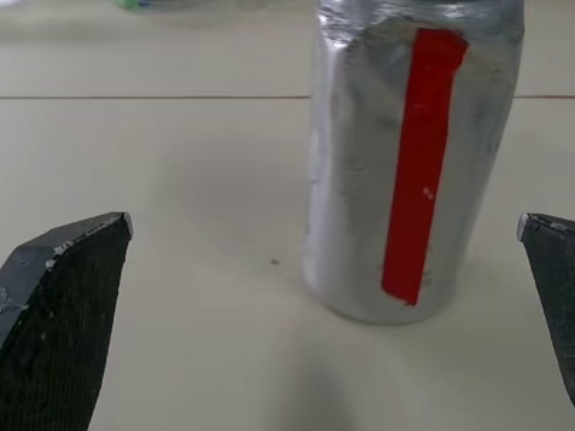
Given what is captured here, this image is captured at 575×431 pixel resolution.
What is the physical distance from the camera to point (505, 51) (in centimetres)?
11.2

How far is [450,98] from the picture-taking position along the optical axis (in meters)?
0.118

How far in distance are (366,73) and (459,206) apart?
0.135ft

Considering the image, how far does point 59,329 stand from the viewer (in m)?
0.070

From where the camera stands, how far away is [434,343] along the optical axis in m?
0.151

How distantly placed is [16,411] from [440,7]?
98mm

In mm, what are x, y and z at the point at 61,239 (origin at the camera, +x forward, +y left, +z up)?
(78, 32, -3)

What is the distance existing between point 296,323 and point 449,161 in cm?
6.1

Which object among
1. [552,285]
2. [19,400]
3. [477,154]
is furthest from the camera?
[477,154]

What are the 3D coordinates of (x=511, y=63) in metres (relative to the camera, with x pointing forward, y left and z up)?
(0.114, -0.046, 0.031)

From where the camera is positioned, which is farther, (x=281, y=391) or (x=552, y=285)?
(x=281, y=391)

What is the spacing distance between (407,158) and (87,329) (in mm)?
79

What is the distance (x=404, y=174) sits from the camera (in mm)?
130

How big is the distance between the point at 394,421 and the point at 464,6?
0.092 metres

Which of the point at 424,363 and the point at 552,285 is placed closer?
the point at 552,285

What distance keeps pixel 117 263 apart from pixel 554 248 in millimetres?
72

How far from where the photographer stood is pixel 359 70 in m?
0.119

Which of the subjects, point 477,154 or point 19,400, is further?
point 477,154

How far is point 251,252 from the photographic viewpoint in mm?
179

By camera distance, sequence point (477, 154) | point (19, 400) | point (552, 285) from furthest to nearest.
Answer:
point (477, 154)
point (552, 285)
point (19, 400)

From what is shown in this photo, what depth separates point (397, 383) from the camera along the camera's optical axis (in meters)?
0.141

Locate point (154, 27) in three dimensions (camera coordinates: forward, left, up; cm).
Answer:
(33.1, 8.0, 11.3)

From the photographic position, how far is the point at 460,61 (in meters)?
0.113
